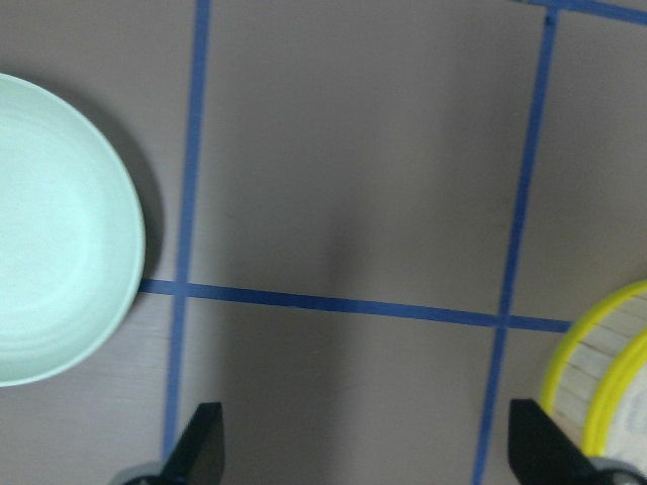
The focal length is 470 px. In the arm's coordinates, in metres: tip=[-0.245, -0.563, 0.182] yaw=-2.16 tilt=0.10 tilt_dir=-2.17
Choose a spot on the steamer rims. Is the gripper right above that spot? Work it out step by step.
Steamer rims: at (605, 406)
Going straight down, the gripper lands at: (318, 295)
Gap right in the image ≈ 0.179 m
Gap up in the image ≈ -0.063 m
Image right, in the arm's axes = (cos(yaw), sin(yaw)) = (cos(-2.16), sin(-2.16)) = (-0.556, -0.831)
Image up, in the arm's axes = (-sin(yaw), cos(yaw)) = (0.831, -0.556)
Move = gap right × image right + gap up × image up = 0.179 × (-0.556, -0.831) + (-0.063) × (0.831, -0.556) = (-0.152, -0.114) m
Goal = tip + move = (-0.245, -0.563) + (-0.152, -0.114) = (-0.397, -0.677) m
Length of the move = √((-0.152)² + (-0.114)²) = 0.190 m
Lined up (within 0.02 m)? 0.190 ≥ 0.02, so no
